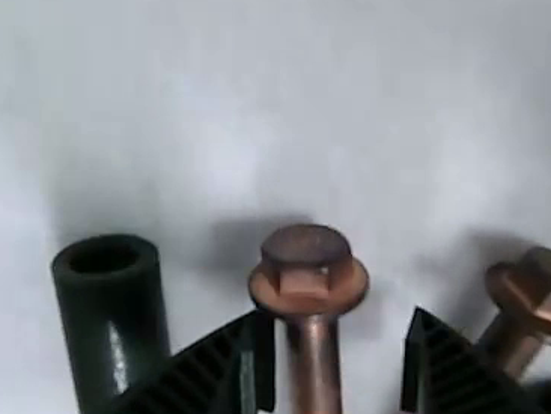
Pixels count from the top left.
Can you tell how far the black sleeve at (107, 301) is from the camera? 11.0 cm
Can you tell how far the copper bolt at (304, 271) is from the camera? 10.7 cm
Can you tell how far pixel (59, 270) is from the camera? 11.2 cm
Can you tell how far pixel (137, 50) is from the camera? 11.5 cm
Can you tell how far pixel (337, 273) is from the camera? 10.8 cm
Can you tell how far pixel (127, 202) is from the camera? 12.4 cm
